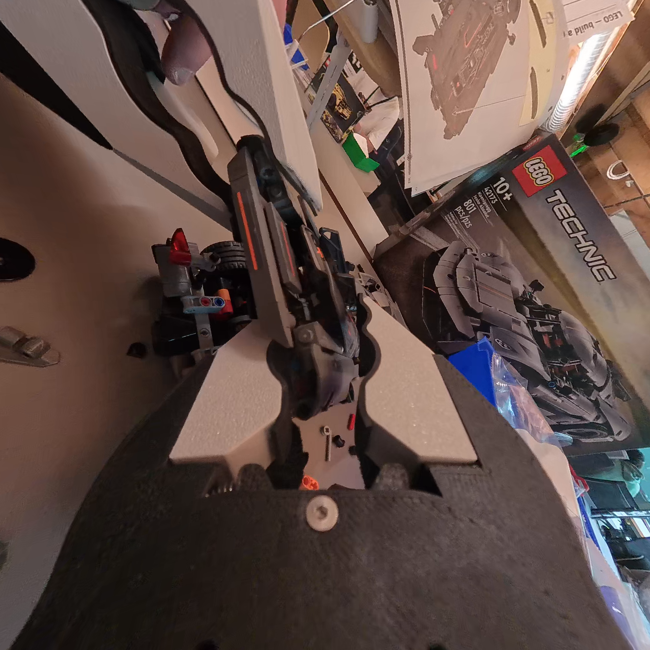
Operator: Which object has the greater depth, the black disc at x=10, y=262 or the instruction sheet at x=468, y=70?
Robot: The instruction sheet
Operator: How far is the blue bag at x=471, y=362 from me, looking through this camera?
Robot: Roughly 0.319m
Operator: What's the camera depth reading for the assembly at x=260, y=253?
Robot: Roughly 0.092m
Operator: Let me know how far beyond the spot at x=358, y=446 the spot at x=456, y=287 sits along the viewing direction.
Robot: Roughly 0.319m
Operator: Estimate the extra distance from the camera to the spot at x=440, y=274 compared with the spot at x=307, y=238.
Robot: Roughly 0.293m
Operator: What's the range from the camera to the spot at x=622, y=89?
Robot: Roughly 3.119m
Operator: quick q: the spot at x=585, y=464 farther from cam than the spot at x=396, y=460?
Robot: Yes
